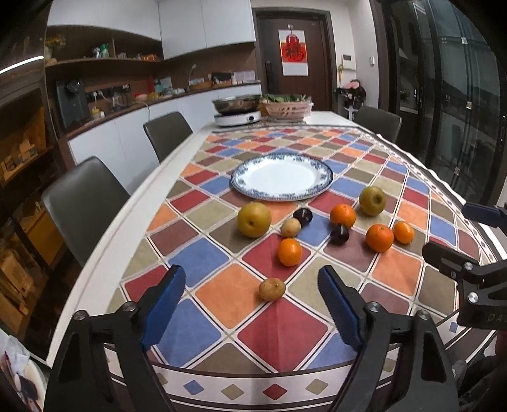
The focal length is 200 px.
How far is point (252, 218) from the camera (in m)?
0.257
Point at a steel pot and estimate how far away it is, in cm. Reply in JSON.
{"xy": [236, 105], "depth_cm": 83.5}
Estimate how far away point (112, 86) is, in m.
1.120
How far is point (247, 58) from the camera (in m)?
1.736
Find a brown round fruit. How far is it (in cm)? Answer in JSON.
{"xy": [272, 289], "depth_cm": 18.9}
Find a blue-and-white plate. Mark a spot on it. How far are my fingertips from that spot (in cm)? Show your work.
Where the fingertips would meet: pixel (250, 266), depth ≈ 13.1 cm
Blue-and-white plate: pixel (275, 176), depth ≈ 42.1 cm
Ahead = object depth - fingertip depth = 42.1 - 13.1 = 29.0 cm
Right of the fingertips ≈ 5.3 cm
Down from the fingertips ≈ -12.0 cm
Distance = √(ahead² + right² + down²) = √(29.0² + 5.3² + (-12.0)²) = 31.8 cm
